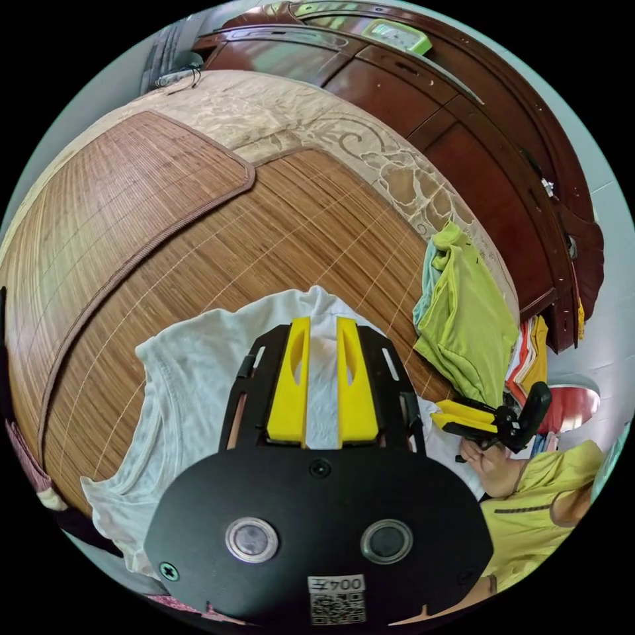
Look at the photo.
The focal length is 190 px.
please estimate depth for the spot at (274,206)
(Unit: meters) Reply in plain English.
The depth is 0.258 m.
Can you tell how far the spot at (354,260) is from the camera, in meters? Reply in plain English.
Roughly 0.297 m from the viewpoint.
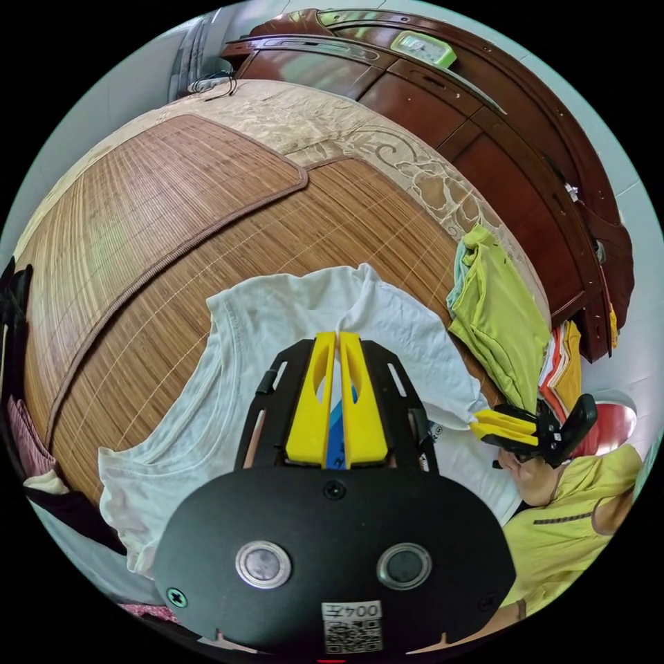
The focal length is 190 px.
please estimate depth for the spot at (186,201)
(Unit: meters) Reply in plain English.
The depth is 0.221 m.
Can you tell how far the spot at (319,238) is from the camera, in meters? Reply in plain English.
Roughly 0.291 m from the viewpoint.
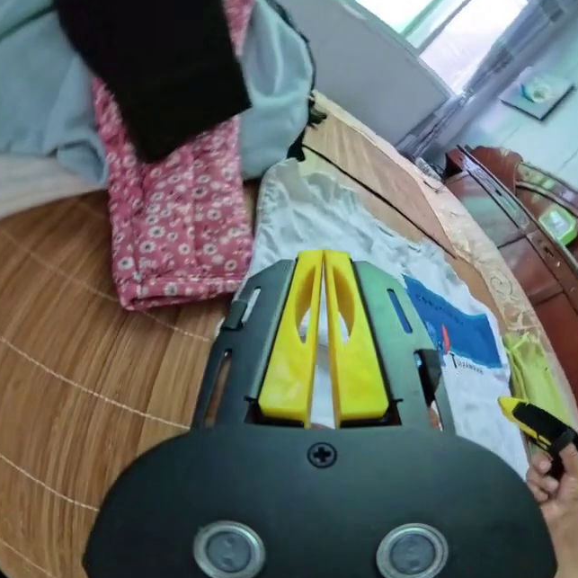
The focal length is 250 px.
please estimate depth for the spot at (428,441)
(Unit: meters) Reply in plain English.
The depth is 0.048 m.
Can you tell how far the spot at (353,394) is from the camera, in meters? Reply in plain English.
Roughly 0.067 m from the viewpoint.
